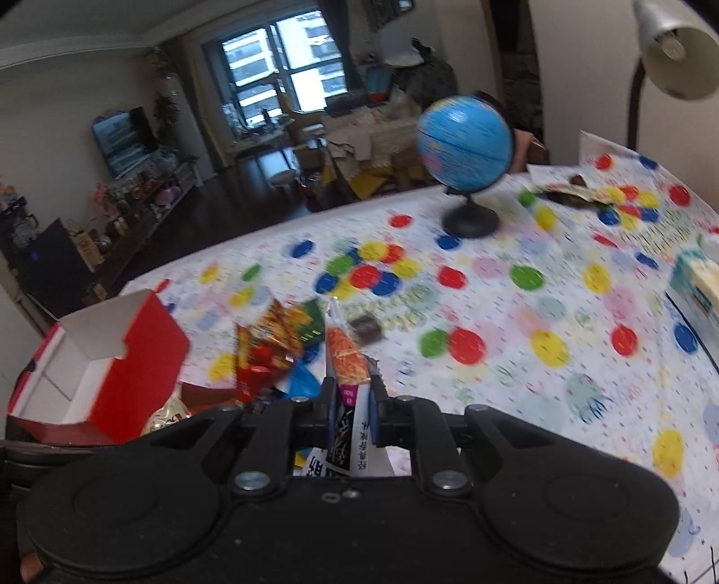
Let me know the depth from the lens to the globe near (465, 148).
The camera is 0.37 meters from the globe near (465, 148).
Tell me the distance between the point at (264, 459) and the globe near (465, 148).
Approximately 0.42 meters.
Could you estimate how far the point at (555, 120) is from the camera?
Estimated at 0.87 meters.
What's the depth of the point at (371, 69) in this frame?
Roughly 3.45 meters from the viewpoint.
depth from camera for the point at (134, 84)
Roughly 2.88 meters from the viewpoint.
